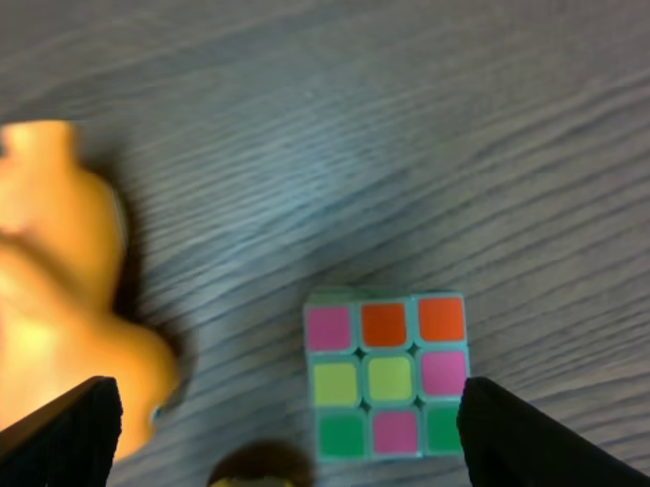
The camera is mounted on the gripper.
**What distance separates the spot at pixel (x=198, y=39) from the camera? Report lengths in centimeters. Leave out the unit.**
21.2

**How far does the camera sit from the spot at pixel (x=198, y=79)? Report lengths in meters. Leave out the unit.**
0.212

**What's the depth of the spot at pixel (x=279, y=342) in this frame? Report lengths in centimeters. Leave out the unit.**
21.0

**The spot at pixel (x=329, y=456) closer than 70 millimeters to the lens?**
No

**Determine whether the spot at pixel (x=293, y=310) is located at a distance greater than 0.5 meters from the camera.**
No

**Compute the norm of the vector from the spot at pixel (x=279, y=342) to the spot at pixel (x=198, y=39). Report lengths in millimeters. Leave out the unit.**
155

